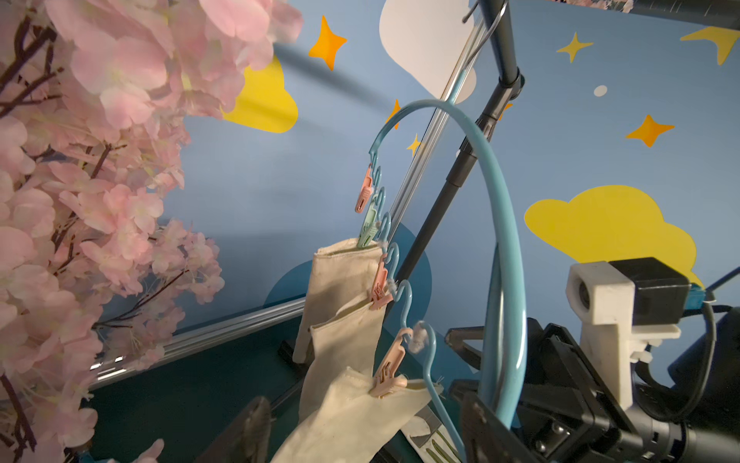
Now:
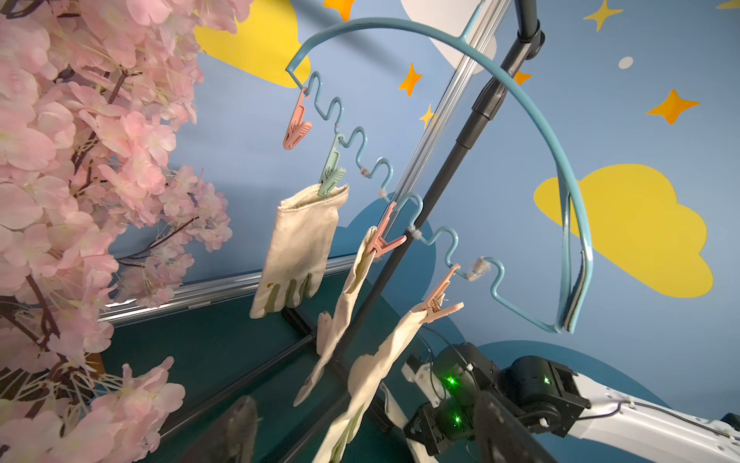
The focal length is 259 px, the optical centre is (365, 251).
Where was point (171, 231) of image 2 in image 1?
[160, 286]
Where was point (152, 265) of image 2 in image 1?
[140, 323]
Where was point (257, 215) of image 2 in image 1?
[250, 256]
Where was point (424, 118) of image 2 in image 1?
[411, 147]
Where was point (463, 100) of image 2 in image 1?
[448, 129]
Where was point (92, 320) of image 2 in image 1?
[73, 413]
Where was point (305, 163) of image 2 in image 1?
[297, 201]
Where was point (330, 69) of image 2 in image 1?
[316, 111]
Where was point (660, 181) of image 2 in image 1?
[645, 200]
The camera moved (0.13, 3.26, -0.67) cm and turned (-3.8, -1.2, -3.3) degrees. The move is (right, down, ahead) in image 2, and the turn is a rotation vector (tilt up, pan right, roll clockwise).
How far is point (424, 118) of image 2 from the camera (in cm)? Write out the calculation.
Same point in image 1: (411, 147)
Lens distortion: small, but non-square pixels can throw off triangulation
Estimated depth ≈ 76.4 cm
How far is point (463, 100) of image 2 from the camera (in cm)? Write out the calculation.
Same point in image 1: (448, 129)
Lens distortion: small, but non-square pixels can throw off triangulation
Estimated depth ≈ 74.1 cm
